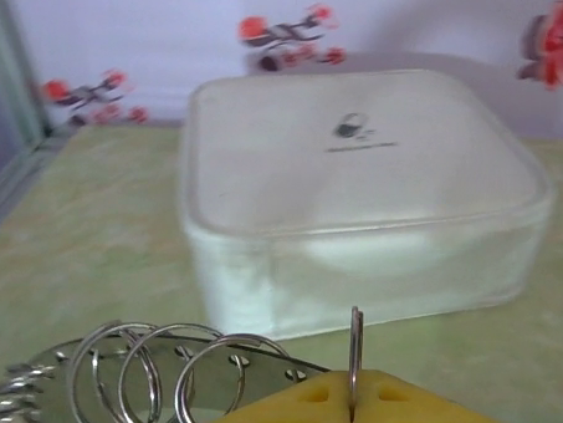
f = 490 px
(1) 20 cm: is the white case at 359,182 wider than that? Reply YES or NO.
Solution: YES
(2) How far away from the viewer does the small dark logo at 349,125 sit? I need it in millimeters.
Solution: approximately 389 mm
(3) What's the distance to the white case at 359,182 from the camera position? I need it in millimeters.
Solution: approximately 329 mm
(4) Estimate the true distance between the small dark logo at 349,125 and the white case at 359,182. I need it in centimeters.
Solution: approximately 7.7 cm
